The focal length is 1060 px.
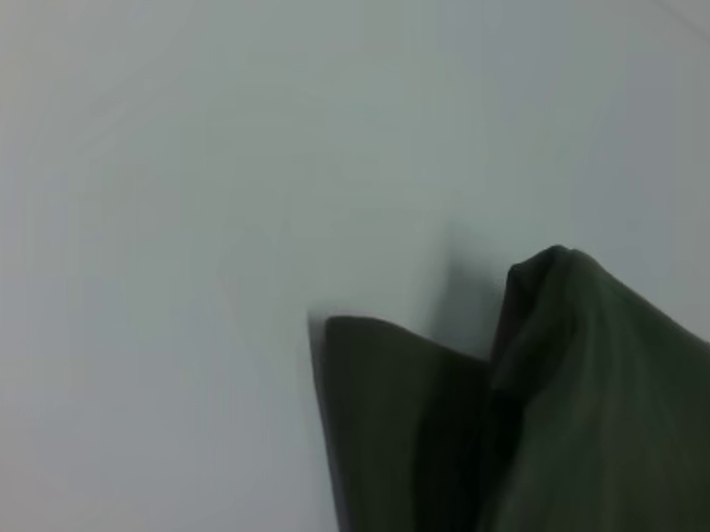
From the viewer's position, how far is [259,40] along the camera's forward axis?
0.852ft

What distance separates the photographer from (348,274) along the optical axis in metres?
0.248

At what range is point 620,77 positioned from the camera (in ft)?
1.254

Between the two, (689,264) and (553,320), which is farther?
(689,264)

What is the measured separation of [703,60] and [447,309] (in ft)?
0.746

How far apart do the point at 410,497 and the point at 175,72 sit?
0.107m

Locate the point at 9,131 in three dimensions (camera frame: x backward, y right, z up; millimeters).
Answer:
(-200, -66, 26)

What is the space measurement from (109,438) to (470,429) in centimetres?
9.3

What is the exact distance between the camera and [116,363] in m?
0.195

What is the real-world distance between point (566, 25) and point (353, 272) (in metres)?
0.165

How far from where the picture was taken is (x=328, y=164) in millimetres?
259

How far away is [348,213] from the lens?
10.10 inches

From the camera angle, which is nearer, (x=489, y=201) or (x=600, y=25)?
(x=489, y=201)

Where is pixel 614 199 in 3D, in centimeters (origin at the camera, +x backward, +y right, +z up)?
(-34.5, 8.2, 2.1)

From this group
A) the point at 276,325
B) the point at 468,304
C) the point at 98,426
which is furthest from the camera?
the point at 468,304

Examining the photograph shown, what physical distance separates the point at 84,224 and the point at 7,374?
3.6 centimetres

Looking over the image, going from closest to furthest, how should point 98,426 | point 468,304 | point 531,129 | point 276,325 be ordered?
point 98,426 < point 276,325 < point 468,304 < point 531,129

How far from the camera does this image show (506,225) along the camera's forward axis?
0.299m

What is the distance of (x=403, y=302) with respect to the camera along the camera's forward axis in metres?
0.257

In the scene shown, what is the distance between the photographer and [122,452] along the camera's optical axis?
0.620 ft

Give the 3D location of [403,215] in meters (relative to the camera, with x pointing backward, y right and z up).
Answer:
(-0.271, 0.012, 0.013)

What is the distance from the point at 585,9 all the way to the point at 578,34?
17 millimetres

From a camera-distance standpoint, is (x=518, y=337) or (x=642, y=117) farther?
(x=642, y=117)
